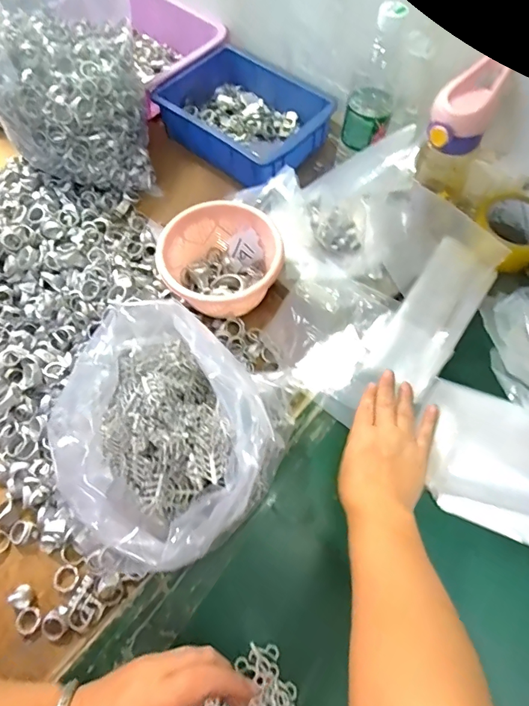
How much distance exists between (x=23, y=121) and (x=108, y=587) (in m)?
0.574

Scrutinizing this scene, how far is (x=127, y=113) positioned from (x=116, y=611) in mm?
622

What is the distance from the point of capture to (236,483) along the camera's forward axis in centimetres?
33.4

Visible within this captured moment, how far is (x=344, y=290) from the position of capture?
0.546 metres

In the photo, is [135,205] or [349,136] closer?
[349,136]

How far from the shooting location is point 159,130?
71.1 centimetres

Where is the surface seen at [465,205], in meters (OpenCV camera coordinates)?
(0.298, -0.218, 0.637)

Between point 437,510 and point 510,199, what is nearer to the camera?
point 437,510

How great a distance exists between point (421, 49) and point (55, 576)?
739mm

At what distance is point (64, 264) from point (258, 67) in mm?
484

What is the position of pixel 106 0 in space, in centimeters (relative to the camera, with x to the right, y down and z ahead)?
(-22.5, -50.1, 61.2)

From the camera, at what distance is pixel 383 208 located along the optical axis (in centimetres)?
56.2

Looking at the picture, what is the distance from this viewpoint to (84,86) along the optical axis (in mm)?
569

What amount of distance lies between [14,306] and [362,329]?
439 millimetres

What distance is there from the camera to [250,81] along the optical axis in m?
0.734

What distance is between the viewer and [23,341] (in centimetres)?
53.0

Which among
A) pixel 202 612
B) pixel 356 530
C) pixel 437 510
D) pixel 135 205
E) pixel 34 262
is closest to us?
pixel 356 530

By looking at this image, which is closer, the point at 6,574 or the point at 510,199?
the point at 6,574

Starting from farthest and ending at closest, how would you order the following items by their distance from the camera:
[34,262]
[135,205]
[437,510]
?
1. [135,205]
2. [34,262]
3. [437,510]

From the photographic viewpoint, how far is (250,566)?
17.07 inches

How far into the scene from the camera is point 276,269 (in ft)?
1.670

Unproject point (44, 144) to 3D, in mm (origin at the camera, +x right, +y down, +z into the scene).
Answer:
(-303, -288, 594)

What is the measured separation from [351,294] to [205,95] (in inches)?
17.98
